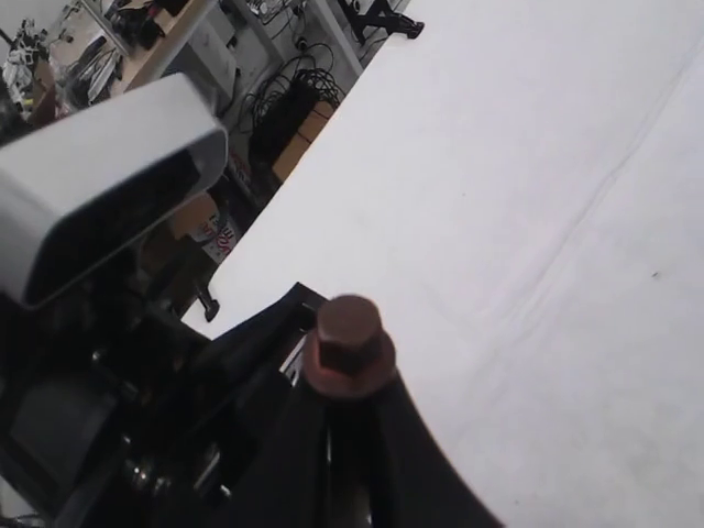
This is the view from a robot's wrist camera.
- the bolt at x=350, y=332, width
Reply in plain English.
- I'd say 1.2cm.
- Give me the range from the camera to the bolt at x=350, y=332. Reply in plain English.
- It's about 9.9cm away.
